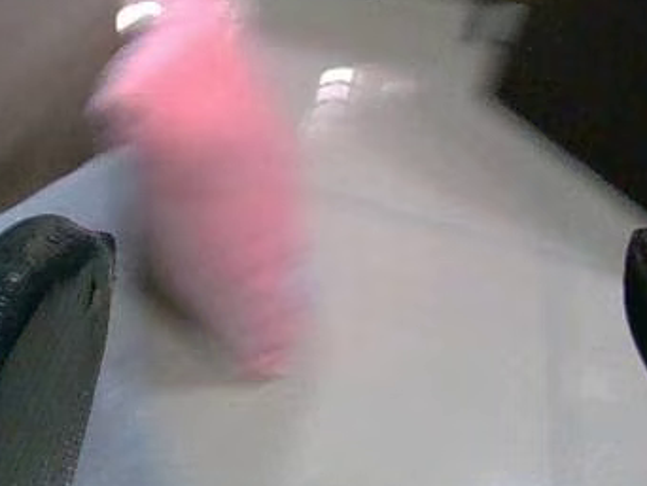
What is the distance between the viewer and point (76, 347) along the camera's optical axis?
3.53 inches

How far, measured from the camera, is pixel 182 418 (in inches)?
30.20

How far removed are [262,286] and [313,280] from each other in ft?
0.501

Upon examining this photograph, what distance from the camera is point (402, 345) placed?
85.0cm

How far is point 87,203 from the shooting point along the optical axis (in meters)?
0.436

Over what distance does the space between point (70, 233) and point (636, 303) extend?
7.2cm

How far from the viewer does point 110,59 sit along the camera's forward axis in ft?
1.932

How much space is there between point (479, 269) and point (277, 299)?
0.283 m

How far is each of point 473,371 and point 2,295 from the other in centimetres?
80.4

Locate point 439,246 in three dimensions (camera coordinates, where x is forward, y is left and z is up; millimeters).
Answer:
(941, -141, -4)

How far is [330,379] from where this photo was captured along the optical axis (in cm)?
81.6

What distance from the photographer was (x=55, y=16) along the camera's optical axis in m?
0.549

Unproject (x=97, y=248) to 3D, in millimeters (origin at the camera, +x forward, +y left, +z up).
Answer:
(94, 27, -1)

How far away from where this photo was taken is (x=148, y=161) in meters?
0.575

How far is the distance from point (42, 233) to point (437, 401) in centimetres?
76.2

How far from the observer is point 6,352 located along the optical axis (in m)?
0.068

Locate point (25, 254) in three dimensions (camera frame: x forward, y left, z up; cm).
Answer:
(8.2, 3.2, -0.1)
